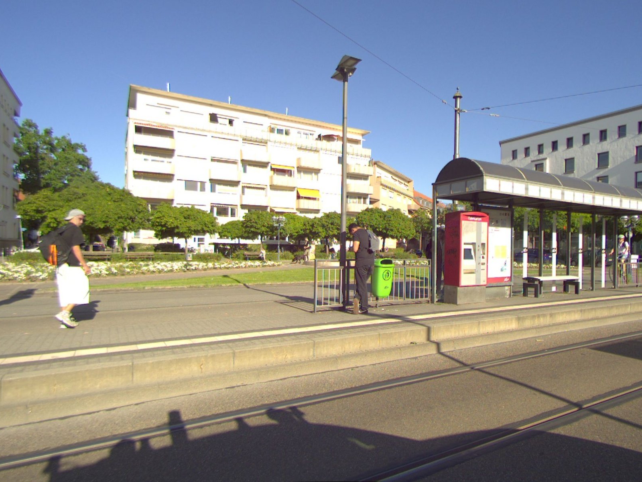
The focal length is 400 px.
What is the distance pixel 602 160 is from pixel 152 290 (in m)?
61.8

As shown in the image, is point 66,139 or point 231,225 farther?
point 66,139

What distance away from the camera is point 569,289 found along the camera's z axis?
1096 cm

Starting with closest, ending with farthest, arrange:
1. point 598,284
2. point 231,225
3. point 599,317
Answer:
point 599,317 < point 598,284 < point 231,225

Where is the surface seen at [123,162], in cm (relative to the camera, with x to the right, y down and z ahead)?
(-2647, -1013, 5473)

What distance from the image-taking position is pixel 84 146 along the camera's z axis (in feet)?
230

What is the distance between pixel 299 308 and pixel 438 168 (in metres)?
4.09

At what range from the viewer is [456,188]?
315 inches

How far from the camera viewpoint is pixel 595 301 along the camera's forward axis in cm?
817

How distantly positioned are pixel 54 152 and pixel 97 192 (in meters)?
41.9

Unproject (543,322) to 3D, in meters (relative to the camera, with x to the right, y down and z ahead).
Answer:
(4.08, 1.43, 7.04)

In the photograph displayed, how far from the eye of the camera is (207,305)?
803cm

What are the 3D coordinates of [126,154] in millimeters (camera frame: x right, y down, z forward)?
(-21628, -9350, 45460)

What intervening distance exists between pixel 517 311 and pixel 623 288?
268 inches

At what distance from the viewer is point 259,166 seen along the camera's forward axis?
52808mm

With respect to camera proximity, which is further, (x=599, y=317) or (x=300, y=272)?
(x=300, y=272)

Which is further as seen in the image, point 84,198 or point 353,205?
point 353,205

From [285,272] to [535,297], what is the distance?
37.5ft

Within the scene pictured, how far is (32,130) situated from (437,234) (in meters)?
74.9

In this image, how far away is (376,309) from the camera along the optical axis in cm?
721

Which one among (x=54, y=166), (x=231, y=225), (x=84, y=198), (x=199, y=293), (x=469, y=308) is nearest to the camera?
(x=469, y=308)

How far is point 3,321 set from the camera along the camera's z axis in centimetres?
644

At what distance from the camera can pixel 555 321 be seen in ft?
23.1
